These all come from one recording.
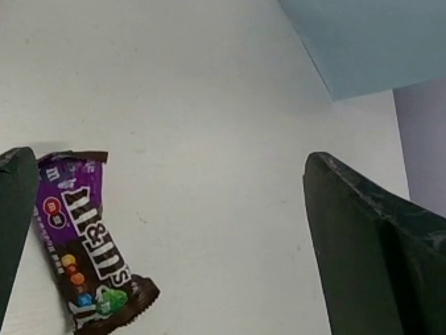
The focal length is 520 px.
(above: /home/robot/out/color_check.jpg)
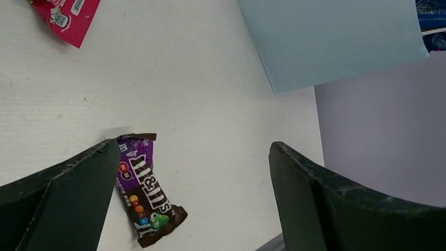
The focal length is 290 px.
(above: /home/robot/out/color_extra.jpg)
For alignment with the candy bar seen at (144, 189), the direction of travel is left.
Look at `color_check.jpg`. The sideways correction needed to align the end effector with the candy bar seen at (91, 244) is 2.1 inches left.
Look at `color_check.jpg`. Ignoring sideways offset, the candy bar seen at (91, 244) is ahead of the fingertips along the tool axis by 2.2 inches.
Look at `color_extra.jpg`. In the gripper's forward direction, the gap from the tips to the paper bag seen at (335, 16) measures 13.7 inches.
